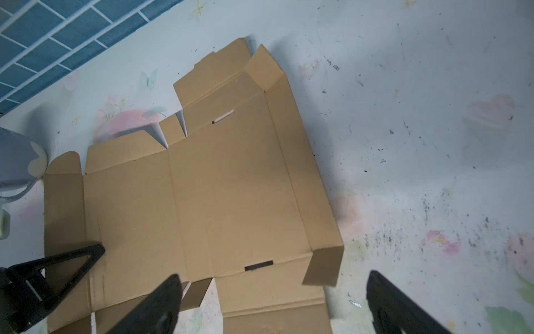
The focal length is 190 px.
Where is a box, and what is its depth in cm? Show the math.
Pixel: (215, 206)
Endpoints: (193, 69), (194, 307)
Span in the image = √((194 - 193)² + (307 - 69)²) = 238 px
Real span ≈ 32.5 cm
Depth = focal length × real span / span in the image = 190 × 32.5 / 238 = 25.9 cm
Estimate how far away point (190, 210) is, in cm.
27.6
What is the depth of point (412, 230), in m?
0.20
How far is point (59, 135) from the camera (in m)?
0.41
